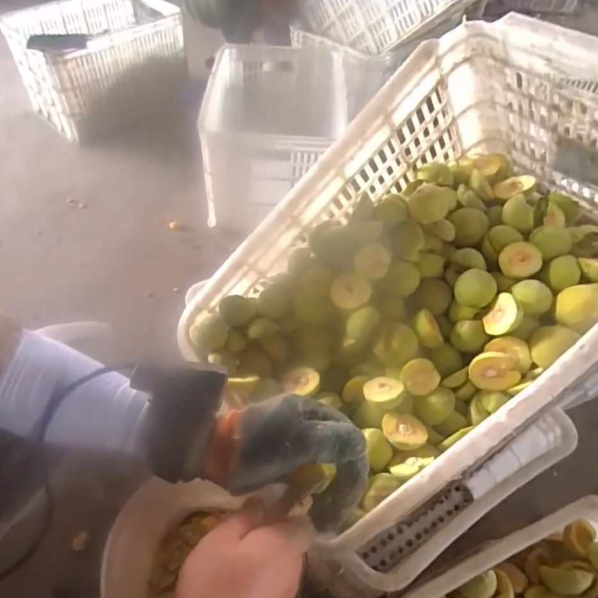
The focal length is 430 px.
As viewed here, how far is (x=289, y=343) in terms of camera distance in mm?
594

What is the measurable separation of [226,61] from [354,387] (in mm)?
1198

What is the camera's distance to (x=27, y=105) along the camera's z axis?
5.145 feet

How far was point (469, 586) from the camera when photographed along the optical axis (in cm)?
46.9

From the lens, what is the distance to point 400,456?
0.494 m

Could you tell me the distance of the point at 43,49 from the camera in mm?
1269

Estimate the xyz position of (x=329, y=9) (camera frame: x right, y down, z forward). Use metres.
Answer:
(0.089, -0.891, 1.422)

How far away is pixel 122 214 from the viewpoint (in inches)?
48.38

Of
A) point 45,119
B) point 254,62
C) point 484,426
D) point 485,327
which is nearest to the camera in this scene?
point 484,426

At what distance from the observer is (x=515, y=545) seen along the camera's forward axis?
489 mm

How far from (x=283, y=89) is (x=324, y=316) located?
1216mm

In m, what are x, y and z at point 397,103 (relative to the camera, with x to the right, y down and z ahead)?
(0.116, -0.231, 0.549)

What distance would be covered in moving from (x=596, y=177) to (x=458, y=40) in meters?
0.237

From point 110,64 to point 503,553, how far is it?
1.659m

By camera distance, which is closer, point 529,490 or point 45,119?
point 529,490

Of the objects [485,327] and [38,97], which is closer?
[485,327]

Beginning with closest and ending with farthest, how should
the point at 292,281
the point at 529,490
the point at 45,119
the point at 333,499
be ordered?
1. the point at 333,499
2. the point at 292,281
3. the point at 529,490
4. the point at 45,119

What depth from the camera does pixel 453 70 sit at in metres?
0.576

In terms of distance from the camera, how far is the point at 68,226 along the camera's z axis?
4.140 feet

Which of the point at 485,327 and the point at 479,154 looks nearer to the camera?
the point at 485,327

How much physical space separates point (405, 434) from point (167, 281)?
3.141 feet

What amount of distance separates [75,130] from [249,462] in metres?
1.538

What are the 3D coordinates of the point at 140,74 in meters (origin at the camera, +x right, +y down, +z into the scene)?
(-0.547, -0.764, 1.497)
